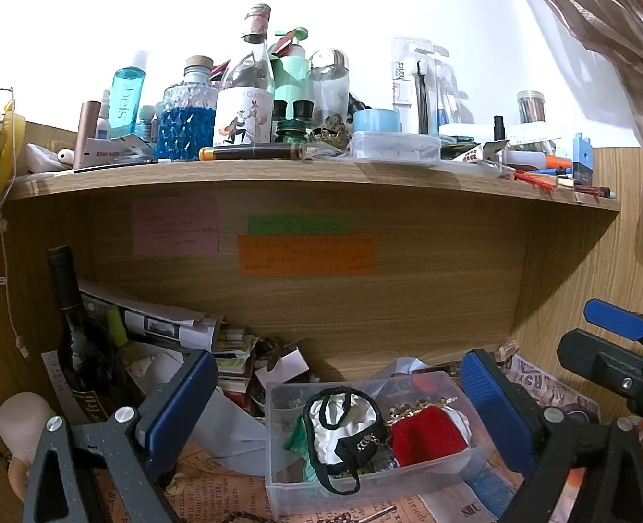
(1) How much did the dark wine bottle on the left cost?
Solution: Can't tell from the photo.
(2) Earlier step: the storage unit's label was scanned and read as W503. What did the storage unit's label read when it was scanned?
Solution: W503
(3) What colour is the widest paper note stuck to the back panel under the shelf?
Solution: The widest note is orange.
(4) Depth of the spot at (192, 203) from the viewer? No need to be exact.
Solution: From where the picture was taken, the spot at (192, 203) is about 40cm away.
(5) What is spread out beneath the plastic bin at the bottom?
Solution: Printed paper, like newspaper.
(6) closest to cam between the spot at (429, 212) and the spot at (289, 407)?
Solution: Depth-wise, of the spot at (429, 212) and the spot at (289, 407), the nearer is the spot at (289, 407).
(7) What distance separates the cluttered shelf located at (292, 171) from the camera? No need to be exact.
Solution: The picture puts the cluttered shelf located at (292, 171) at a depth of 20cm.
